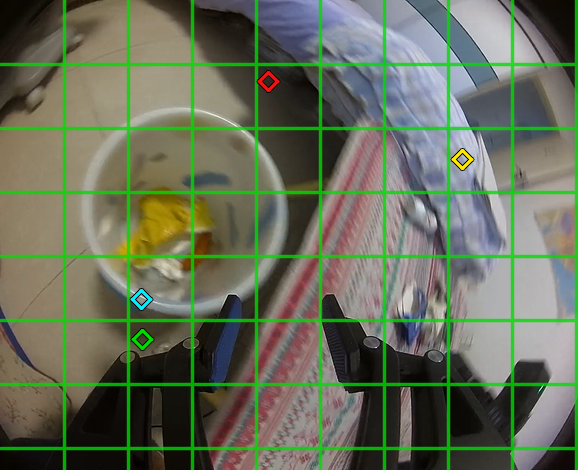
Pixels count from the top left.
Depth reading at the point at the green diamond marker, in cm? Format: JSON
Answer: {"value_cm": 36.0}
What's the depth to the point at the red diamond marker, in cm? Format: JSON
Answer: {"value_cm": 66.2}
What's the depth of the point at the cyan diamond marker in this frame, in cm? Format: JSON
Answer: {"value_cm": 13.4}
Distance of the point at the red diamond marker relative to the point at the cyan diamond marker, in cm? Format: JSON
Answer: {"value_cm": 83.1}
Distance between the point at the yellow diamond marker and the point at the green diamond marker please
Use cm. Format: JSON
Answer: {"value_cm": 77.0}
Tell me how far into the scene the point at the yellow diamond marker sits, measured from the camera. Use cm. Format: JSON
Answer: {"value_cm": 32.9}
